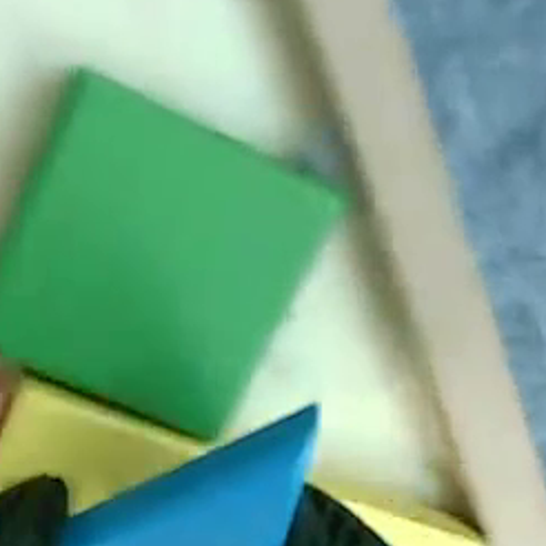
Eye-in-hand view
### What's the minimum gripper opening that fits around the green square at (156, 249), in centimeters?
3.4 cm

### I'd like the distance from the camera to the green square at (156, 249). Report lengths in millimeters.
117 mm

